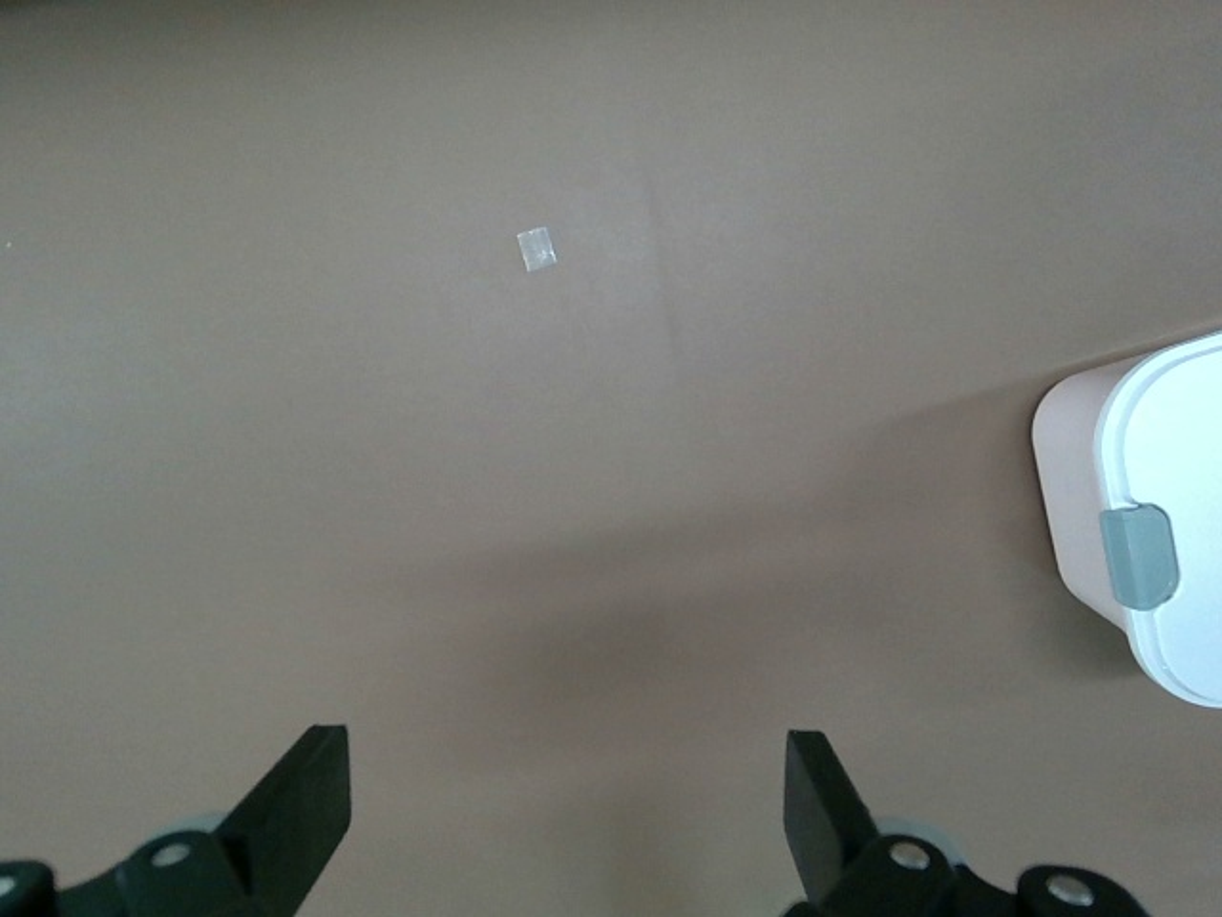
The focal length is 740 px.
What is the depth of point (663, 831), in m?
0.634
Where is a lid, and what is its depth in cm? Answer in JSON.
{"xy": [1159, 428], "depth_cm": 44.0}
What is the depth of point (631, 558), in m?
0.596
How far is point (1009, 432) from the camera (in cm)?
57.2
